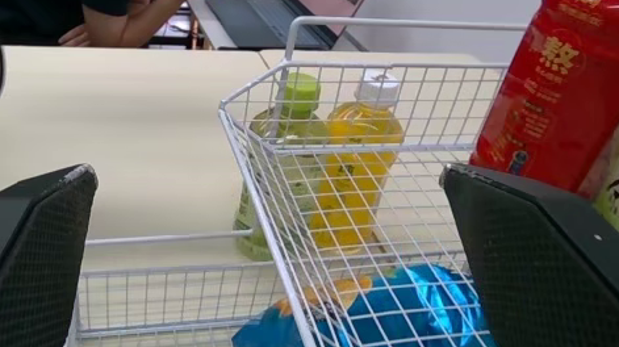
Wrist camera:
Operator: how far apart the white cap @ x=379, y=90 and the small yellow bottle @ x=355, y=175
A: 66 millimeters
B: 41 millimeters
Robot: A: 66 millimeters
Operator: Does the white cap @ x=379, y=90 have a width larger than 40 millimeters?
A: Yes
B: No
Robot: B: No
Operator: If I'm looking through this camera, how far away is the small yellow bottle @ x=355, y=175?
A: 90 millimeters
B: 388 millimeters
C: 146 millimeters
D: 238 millimeters
Robot: B: 388 millimeters
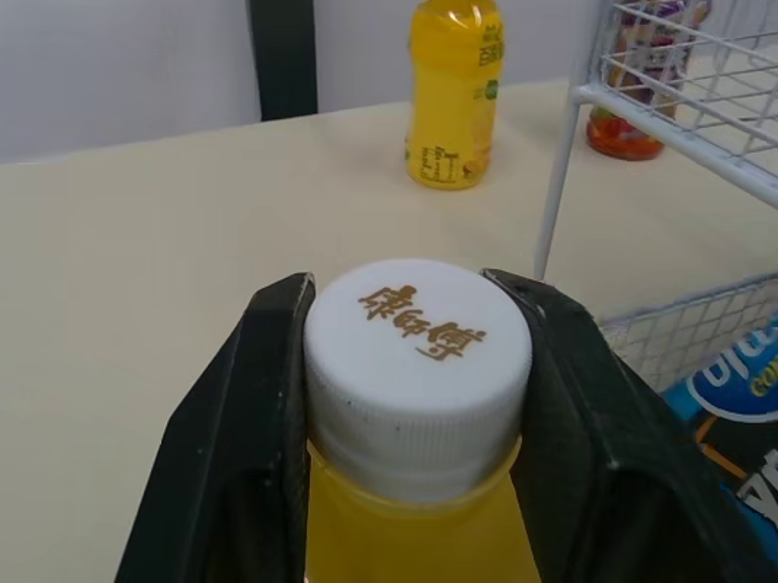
Operator: how far apart the bottle @ x=455, y=38 and the white cap @ x=420, y=346
A: 309 millimeters
B: 530 millimeters
C: 181 millimeters
Robot: A: 309 millimeters
Operator: If I'm looking through this camera, how far away is the bottle @ x=455, y=38?
A: 103 millimeters
B: 347 millimeters
C: 189 millimeters
Robot: B: 347 millimeters
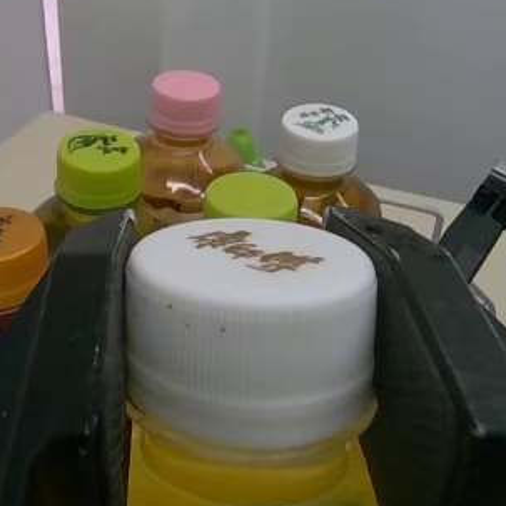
Operator: If I'm looking through this camera, how far away is the white cap @ x=251, y=313?
A: 133 millimeters
B: 69 millimeters
C: 36 millimeters
Robot: B: 69 millimeters
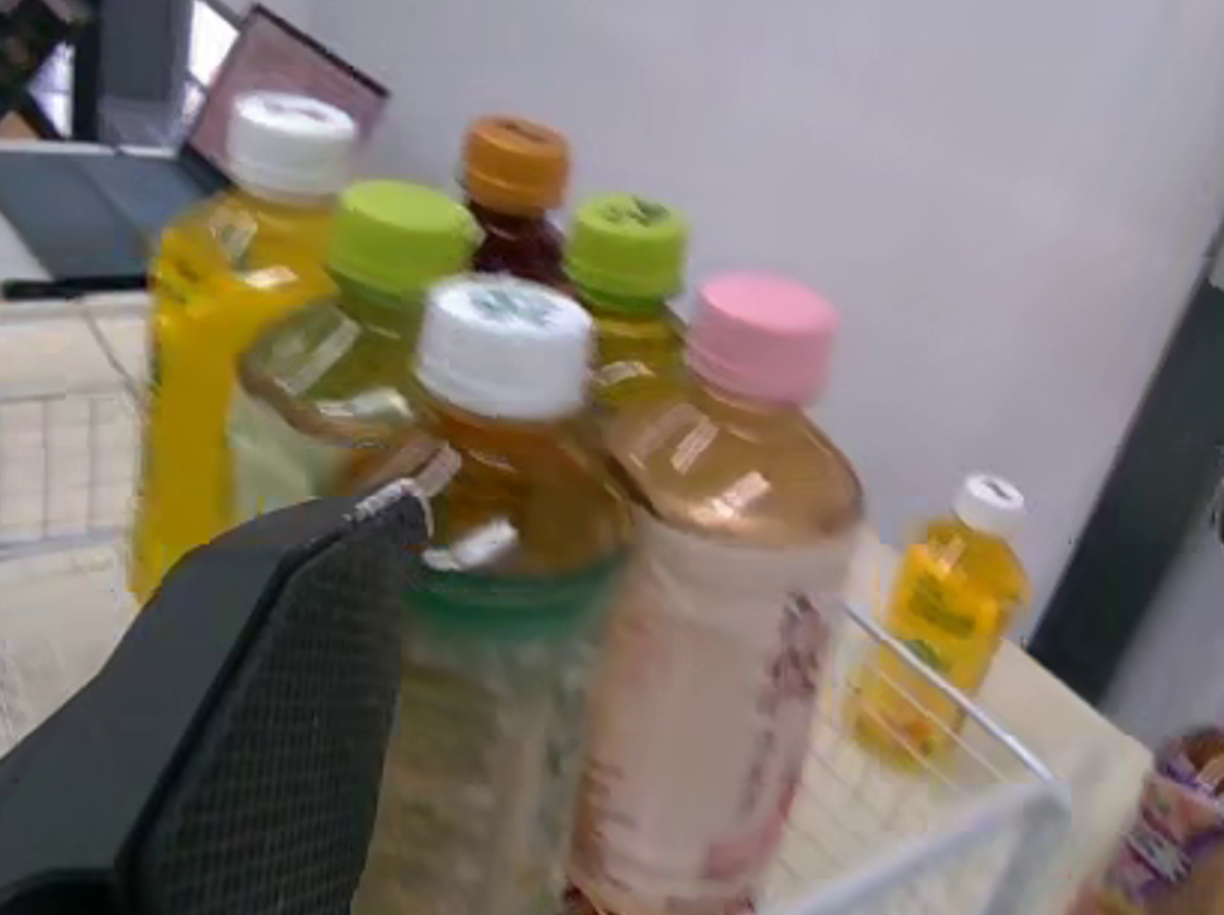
Operator: If I'm looking through this camera, how far away is the small yellow bottle @ x=240, y=258?
A: 692 millimeters
B: 317 millimeters
Robot: B: 317 millimeters
